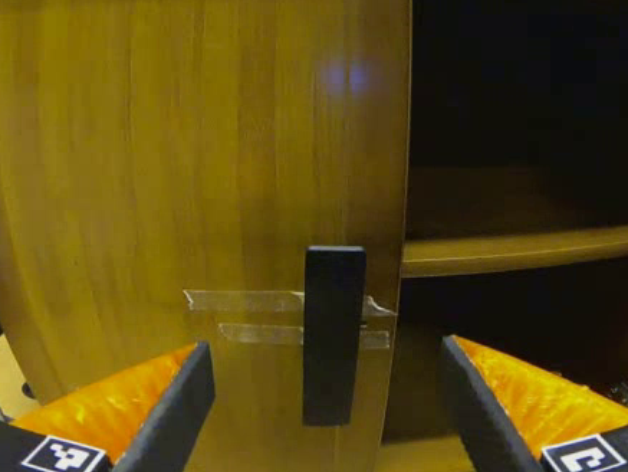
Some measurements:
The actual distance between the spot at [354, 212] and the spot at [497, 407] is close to 16.3 centimetres.
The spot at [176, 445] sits 11.6 centimetres from the camera.
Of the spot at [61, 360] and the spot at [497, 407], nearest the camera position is the spot at [497, 407].
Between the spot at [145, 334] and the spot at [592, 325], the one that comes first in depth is the spot at [145, 334].
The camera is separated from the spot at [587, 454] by 7.4 centimetres.
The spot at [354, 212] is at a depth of 25.4 centimetres.
